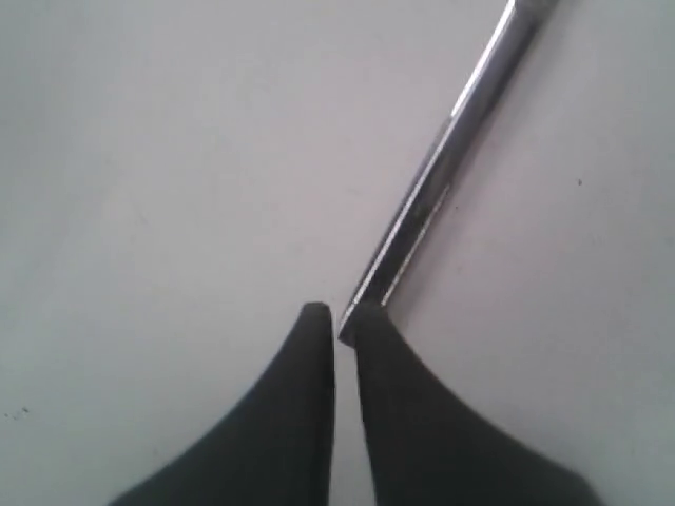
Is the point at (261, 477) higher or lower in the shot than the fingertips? lower
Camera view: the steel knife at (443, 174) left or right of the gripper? right
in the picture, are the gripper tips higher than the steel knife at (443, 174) no
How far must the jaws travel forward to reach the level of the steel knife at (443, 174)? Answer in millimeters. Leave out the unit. 55
